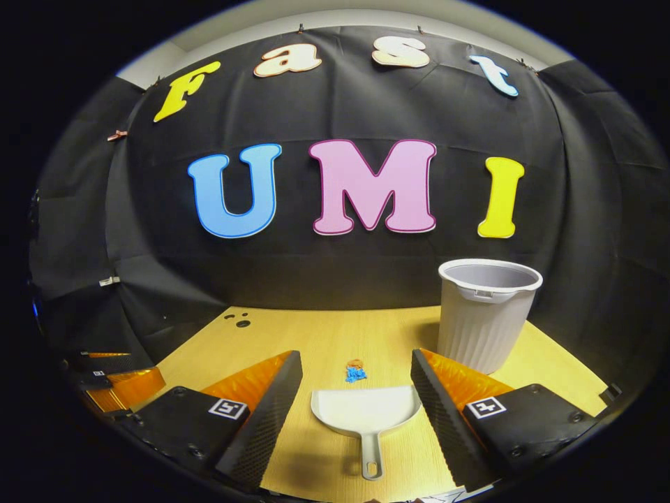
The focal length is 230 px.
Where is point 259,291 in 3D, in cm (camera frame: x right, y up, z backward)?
(-26.6, -15.8, -74.6)

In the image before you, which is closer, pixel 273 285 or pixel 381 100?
pixel 381 100

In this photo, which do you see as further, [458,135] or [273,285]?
[273,285]

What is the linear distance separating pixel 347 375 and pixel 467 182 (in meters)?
0.695

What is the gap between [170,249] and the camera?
0.677 meters

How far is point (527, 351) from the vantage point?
0.358m

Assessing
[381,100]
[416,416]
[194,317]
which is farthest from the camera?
[194,317]

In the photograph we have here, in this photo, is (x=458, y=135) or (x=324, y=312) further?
(x=324, y=312)

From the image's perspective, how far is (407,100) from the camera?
507 mm

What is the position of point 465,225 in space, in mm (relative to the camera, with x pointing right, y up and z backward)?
(410, 98, -619)

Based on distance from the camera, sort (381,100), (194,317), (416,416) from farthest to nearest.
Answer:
1. (194,317)
2. (381,100)
3. (416,416)

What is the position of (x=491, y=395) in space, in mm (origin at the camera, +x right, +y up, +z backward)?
(69, -74, -61)

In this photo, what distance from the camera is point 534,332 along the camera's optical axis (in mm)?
424

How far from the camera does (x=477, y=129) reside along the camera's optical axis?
512 mm

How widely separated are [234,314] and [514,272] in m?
0.894

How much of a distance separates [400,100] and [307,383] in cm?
88.8

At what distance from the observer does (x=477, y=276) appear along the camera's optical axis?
46.2cm

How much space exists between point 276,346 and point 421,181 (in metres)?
0.670

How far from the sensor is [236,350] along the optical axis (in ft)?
1.707

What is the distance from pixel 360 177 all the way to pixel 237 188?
0.367 metres

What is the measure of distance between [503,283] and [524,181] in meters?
0.478

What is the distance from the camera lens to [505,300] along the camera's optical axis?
266 millimetres

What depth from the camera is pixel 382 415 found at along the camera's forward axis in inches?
11.38
